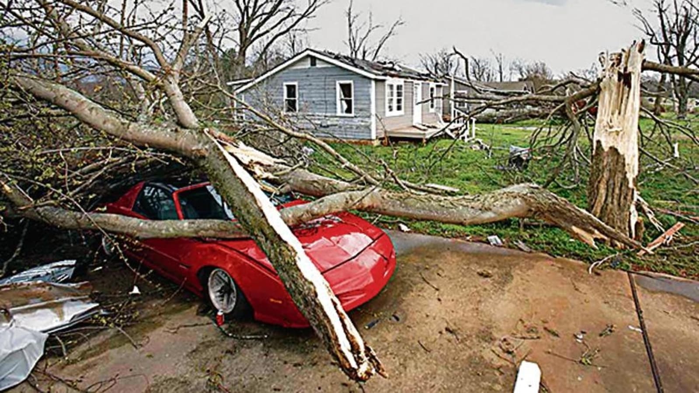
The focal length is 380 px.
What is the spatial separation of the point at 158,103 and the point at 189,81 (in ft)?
1.56

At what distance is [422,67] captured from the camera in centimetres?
2894

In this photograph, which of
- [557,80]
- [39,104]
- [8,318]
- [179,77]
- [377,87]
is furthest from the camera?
[377,87]

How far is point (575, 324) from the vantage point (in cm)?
330

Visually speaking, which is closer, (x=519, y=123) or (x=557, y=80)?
(x=557, y=80)

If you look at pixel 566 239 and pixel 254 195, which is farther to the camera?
pixel 566 239

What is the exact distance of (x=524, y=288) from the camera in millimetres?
3918

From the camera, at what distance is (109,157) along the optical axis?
12.4 ft

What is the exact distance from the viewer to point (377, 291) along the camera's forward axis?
3482 millimetres

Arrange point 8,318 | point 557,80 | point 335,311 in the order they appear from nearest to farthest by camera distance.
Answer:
point 335,311 → point 8,318 → point 557,80

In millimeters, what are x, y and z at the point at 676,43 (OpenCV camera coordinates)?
(18523, -8666, 21594)

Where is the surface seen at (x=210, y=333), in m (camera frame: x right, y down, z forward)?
(-1.20, 1.19, 3.29)

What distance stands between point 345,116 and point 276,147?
344 inches

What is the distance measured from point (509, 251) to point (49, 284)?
5.02 m

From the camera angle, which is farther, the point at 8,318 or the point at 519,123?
the point at 519,123

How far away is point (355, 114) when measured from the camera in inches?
598

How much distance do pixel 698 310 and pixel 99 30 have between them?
714 cm

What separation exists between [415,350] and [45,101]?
4216 mm

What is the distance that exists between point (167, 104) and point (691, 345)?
21.3 feet

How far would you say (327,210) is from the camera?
386 centimetres

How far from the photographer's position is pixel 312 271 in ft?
8.38

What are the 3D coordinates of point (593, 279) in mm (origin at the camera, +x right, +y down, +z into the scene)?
(2611, 891, 4074)

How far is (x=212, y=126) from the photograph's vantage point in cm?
465
